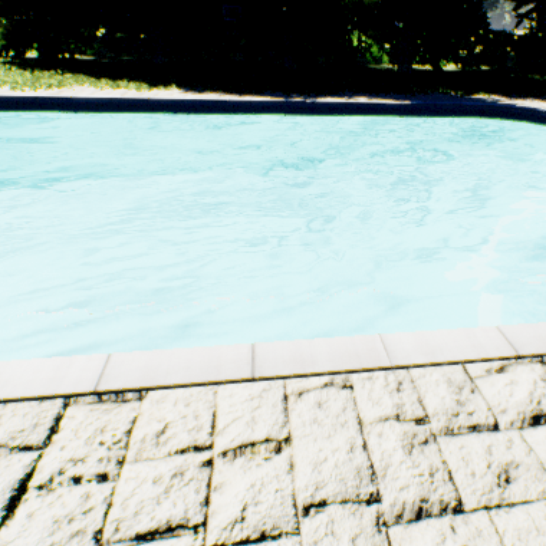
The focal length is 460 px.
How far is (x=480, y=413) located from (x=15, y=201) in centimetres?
1298

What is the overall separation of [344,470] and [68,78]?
1538cm

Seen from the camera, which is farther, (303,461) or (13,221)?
(13,221)

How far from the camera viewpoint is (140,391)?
2.79 metres

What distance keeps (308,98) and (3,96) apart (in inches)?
287

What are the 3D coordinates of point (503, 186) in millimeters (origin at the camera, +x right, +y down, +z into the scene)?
(6346, -2390, 11684)

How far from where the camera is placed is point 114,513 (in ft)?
7.19

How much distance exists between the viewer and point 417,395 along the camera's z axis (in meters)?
2.64

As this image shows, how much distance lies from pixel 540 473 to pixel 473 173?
12038mm

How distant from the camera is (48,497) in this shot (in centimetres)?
228

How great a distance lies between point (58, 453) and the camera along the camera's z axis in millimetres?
2473

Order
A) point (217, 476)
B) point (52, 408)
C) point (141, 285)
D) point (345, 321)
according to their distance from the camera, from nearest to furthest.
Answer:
point (217, 476) → point (52, 408) → point (345, 321) → point (141, 285)

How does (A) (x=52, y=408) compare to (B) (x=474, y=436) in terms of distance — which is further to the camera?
(A) (x=52, y=408)

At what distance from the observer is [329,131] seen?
11.9 metres

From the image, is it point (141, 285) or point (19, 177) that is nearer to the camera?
point (141, 285)

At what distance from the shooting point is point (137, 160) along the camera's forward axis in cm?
1219

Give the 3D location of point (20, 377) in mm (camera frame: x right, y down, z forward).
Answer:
(-1364, 542, 2877)

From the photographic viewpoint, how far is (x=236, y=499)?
220 cm

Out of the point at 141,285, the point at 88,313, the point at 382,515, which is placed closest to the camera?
the point at 382,515

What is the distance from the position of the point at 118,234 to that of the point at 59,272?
64.7 inches

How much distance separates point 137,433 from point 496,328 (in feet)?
7.52

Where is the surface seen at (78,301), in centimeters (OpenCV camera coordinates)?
(-317, 38, 836)

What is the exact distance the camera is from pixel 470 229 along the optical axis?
31.4 ft
